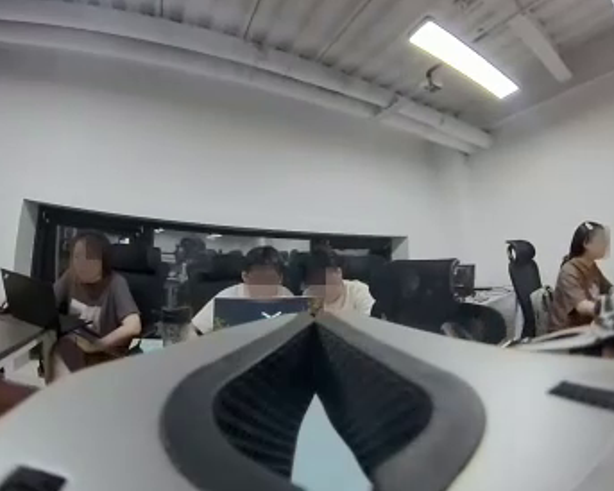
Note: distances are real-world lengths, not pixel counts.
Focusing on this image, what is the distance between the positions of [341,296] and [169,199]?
1.449 meters

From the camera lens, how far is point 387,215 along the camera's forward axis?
2836mm

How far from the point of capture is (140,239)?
1.952m

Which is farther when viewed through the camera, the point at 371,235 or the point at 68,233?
the point at 371,235

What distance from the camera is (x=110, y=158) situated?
167.9 centimetres

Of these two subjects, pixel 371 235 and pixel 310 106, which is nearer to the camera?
pixel 310 106

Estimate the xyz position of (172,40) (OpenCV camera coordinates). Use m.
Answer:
(-0.859, -1.257, 1.260)

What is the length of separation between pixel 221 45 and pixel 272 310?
5.390ft

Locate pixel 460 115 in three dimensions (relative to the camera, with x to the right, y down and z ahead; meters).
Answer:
(1.952, -1.529, 2.843)

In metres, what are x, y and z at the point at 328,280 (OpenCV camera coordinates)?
(0.113, 0.185, 1.440)

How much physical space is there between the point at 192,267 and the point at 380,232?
184.9 centimetres

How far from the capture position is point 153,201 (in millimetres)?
1860

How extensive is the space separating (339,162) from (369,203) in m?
0.537

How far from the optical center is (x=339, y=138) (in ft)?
8.427

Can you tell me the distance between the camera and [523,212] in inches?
97.17

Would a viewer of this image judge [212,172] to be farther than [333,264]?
Yes

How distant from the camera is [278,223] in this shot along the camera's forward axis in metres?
2.322

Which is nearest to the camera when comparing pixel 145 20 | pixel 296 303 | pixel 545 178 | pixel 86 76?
pixel 296 303

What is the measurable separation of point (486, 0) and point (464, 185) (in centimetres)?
223.9

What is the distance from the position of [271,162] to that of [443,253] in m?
2.378

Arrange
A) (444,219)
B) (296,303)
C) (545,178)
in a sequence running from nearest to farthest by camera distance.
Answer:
(296,303) < (545,178) < (444,219)

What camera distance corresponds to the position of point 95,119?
1.592 metres

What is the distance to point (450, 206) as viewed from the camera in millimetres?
3159
